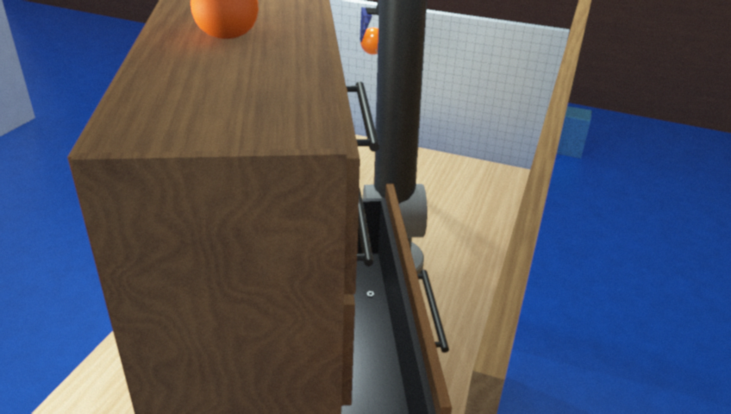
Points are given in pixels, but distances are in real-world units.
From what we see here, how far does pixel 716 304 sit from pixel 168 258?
8.179ft

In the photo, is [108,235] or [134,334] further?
[134,334]

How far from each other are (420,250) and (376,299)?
336 mm

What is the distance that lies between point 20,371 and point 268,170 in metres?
1.993

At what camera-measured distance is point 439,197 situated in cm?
154.3

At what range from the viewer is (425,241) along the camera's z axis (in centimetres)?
139.2

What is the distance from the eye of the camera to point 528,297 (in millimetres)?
2443

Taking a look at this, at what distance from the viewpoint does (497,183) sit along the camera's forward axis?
5.283ft

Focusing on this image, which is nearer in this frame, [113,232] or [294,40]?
[113,232]

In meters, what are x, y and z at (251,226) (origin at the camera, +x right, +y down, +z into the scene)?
(-0.088, 0.015, 0.488)

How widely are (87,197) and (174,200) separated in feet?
0.201

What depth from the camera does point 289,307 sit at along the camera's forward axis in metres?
0.538

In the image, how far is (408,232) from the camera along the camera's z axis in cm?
120.4

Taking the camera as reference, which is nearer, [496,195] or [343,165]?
[343,165]

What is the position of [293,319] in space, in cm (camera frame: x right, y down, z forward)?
(-6.2, 9.8, 54.7)

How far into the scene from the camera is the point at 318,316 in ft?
1.798

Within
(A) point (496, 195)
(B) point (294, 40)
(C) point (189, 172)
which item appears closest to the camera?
(C) point (189, 172)

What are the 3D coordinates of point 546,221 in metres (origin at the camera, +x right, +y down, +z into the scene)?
(0.830, 0.065, 2.880)

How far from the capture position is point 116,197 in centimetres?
46.1

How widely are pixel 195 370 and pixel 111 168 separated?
21.5cm

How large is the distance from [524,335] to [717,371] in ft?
2.139

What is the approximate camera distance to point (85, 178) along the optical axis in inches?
17.71

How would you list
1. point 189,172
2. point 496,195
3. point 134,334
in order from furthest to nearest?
point 496,195 > point 134,334 > point 189,172
